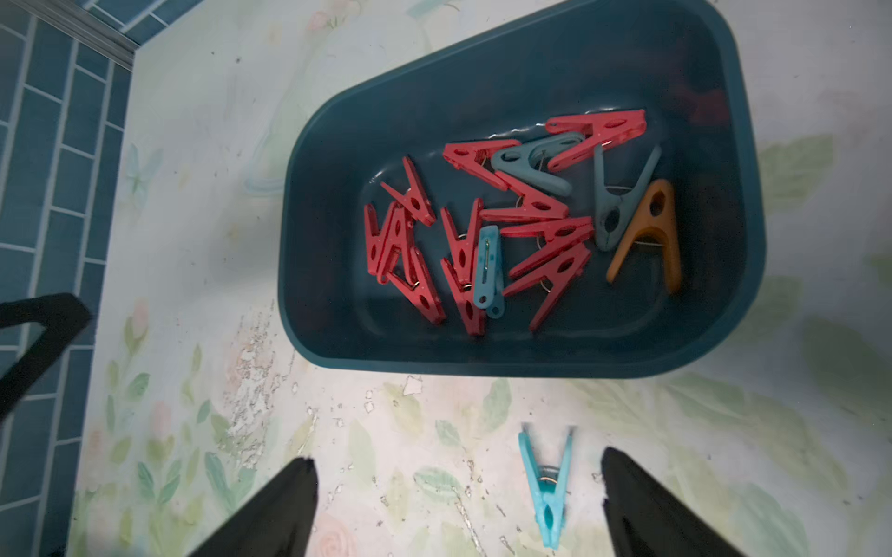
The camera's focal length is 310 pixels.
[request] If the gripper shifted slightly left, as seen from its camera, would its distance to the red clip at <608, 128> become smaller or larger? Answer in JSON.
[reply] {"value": "larger"}
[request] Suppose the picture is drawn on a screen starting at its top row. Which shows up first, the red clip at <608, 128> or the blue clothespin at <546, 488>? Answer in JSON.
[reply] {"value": "the red clip"}
